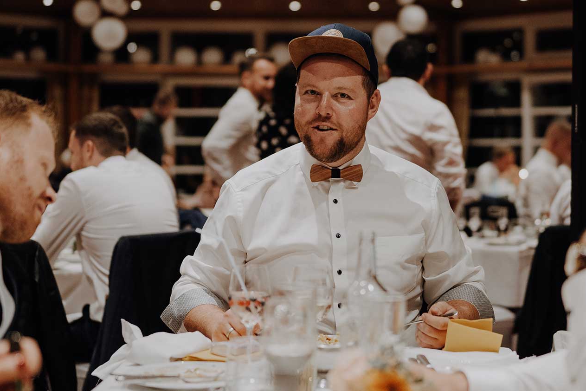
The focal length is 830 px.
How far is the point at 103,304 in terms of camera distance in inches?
160

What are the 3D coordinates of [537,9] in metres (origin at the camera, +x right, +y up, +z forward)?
(3.24, 2.46, 10.78)

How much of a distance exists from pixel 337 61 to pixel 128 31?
31.8 feet

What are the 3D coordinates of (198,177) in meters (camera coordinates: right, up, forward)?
(-1.35, 0.26, 11.95)

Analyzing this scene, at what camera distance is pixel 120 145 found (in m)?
4.38

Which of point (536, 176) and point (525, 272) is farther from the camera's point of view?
point (536, 176)

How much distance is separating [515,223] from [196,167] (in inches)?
241

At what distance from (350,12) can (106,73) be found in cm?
348

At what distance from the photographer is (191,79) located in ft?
38.7

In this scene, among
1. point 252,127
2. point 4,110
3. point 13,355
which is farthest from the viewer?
point 252,127

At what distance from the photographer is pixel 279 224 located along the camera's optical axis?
2.61 meters

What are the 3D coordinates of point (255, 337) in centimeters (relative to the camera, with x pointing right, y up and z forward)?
(-8, -32, 189)

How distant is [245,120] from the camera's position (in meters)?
6.37

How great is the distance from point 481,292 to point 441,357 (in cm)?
62

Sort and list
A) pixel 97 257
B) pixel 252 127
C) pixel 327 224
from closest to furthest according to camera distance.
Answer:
1. pixel 327 224
2. pixel 97 257
3. pixel 252 127

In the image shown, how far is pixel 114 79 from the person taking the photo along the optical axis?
38.6 ft

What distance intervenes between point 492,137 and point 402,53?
653cm

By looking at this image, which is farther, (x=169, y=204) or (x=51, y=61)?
(x=51, y=61)

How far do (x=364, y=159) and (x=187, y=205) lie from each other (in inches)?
253

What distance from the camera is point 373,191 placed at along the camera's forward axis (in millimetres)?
2675

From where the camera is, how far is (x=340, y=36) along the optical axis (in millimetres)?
2537

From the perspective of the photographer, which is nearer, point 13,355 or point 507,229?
point 13,355

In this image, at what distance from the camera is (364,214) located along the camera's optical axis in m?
2.65
